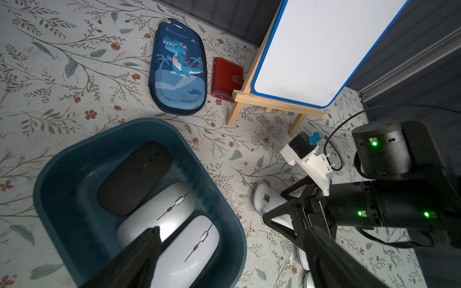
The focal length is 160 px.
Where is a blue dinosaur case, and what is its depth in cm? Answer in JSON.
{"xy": [178, 65], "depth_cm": 32.0}
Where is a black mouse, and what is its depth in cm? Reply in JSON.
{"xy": [127, 186], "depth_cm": 22.5}
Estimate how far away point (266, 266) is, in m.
0.29
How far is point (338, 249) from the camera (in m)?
0.07
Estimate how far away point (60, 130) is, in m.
0.24
